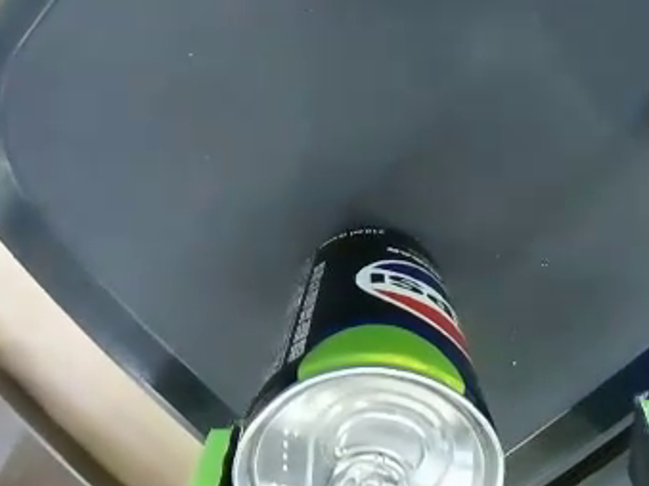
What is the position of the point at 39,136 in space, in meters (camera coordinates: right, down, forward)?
(-0.108, -0.039, 0.244)

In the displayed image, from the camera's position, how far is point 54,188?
0.820ft

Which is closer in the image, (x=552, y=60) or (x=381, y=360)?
(x=381, y=360)

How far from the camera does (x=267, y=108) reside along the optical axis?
8.87 inches

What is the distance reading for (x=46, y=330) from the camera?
0.897ft

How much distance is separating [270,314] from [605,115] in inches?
5.34

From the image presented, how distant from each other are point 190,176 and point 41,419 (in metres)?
0.13

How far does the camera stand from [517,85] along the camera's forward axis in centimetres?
20.9

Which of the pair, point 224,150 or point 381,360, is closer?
point 381,360

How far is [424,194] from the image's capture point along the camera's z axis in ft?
0.74

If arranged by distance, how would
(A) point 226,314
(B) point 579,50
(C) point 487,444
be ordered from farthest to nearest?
(A) point 226,314
(B) point 579,50
(C) point 487,444

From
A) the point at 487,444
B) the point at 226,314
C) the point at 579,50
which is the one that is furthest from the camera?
the point at 226,314

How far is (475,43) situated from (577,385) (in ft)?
0.42

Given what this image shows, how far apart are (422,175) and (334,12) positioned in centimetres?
6.0

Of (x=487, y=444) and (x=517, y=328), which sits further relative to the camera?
(x=517, y=328)

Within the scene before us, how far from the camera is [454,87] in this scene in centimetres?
21.3

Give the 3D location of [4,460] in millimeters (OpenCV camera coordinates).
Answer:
(-157, 102, 300)

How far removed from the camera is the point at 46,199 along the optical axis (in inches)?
9.92

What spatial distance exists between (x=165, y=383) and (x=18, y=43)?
0.459 ft

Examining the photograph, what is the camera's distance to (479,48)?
0.21 metres

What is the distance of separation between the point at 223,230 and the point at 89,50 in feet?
0.26

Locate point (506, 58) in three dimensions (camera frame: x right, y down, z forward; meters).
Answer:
(0.056, -0.059, 0.207)

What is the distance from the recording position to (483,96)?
212mm
